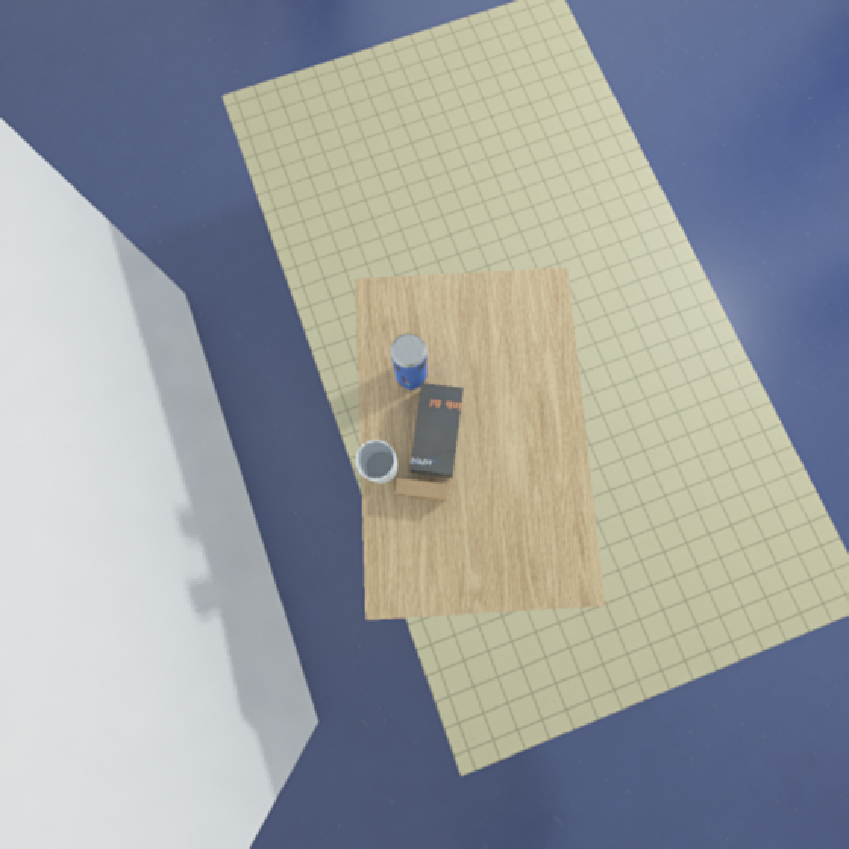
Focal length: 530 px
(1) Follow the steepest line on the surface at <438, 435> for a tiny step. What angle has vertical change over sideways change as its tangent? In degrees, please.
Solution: roughly 0 degrees
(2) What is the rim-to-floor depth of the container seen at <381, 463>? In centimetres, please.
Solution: roughly 9.5 cm
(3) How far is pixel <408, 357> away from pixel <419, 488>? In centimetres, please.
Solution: roughly 20.9 cm
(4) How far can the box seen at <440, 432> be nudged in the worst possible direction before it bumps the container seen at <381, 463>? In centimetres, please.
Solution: roughly 2.1 cm
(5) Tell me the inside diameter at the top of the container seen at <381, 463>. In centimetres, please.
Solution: roughly 5.5 cm
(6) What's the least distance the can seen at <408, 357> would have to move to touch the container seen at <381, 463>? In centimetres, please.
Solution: roughly 10.9 cm
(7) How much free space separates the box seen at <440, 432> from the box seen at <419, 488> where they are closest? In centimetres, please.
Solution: roughly 1.3 cm
